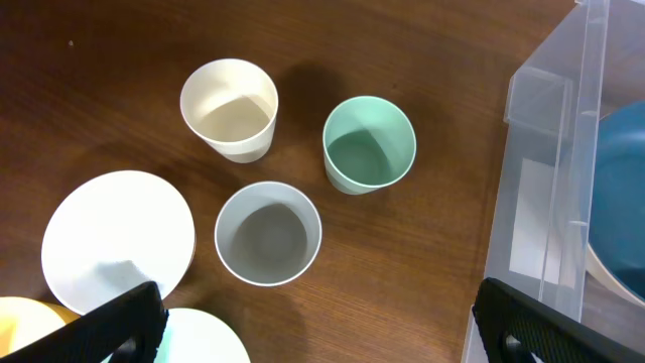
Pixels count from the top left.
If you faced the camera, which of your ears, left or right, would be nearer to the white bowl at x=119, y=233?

Right

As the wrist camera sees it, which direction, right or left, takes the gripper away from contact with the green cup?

Left

